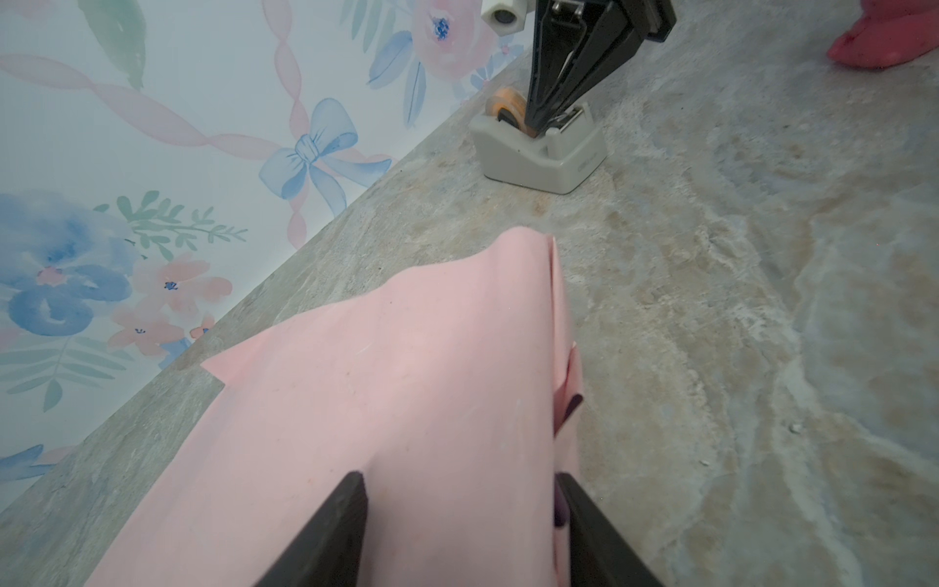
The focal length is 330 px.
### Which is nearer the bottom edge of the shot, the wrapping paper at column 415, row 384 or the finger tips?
the finger tips

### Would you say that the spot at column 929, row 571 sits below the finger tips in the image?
yes

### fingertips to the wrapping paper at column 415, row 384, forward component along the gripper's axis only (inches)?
0.8 inches

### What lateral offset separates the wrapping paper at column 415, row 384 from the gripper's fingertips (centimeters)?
1.5 centimeters left

